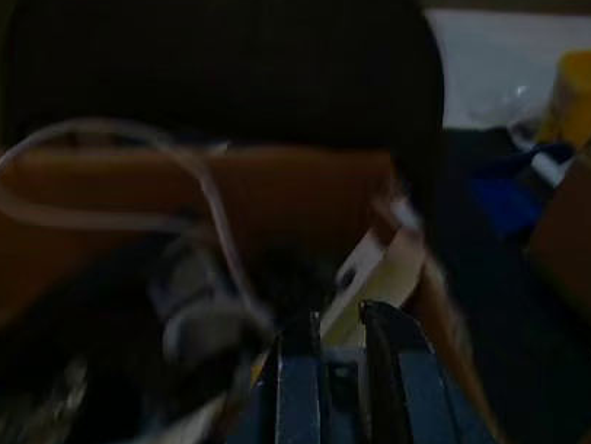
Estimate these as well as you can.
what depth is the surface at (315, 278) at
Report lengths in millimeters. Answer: 526
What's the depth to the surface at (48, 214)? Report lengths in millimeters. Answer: 536
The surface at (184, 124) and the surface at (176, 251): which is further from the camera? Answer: surface at (184, 124)
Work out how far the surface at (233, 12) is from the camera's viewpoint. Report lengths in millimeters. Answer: 528
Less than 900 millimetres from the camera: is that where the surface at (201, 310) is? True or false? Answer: True.
